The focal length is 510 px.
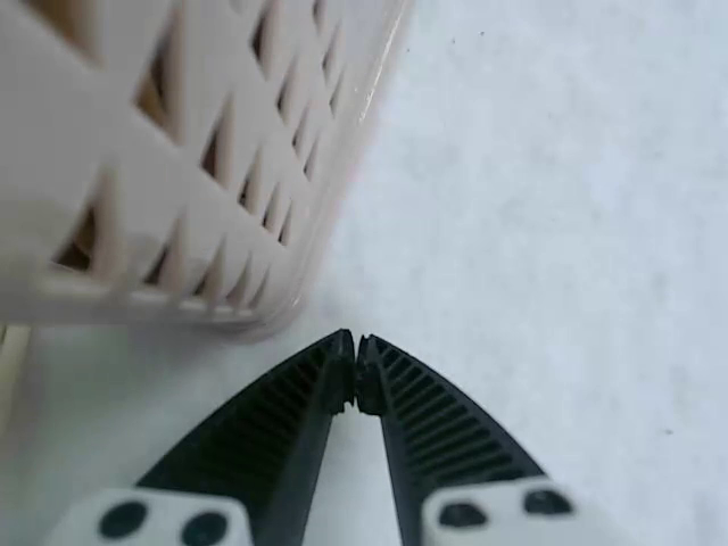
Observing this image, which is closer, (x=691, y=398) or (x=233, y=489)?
(x=233, y=489)

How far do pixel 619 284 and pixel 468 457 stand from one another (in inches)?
3.07

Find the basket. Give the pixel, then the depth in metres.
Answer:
(171,298), 0.066 metres

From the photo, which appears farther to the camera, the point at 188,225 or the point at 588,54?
the point at 588,54

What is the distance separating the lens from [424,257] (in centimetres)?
13.6

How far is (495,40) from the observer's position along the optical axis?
0.143 metres

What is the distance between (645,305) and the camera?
13.8 cm

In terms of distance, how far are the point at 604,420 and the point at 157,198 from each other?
12.4cm

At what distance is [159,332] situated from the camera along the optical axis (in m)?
0.133

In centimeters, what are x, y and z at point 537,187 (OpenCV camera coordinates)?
(4.3, -2.3, 14.0)

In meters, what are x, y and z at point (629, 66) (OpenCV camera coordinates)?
(0.071, -0.058, 0.145)

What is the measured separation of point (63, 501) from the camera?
12.8 centimetres

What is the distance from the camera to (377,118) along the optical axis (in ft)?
0.457

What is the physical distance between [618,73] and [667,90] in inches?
0.58

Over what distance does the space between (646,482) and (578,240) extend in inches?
2.56

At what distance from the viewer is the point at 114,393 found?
13.1cm

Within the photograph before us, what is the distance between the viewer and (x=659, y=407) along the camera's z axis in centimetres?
13.5
